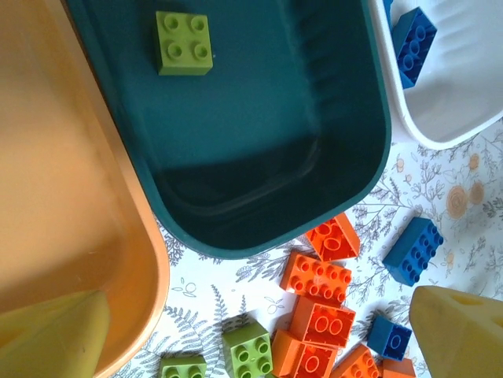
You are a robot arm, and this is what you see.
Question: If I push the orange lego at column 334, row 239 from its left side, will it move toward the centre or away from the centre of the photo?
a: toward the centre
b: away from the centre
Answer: b

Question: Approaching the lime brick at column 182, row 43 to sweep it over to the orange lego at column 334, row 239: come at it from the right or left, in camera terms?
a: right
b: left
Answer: b

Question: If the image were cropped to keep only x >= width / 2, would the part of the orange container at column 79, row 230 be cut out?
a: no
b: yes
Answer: b

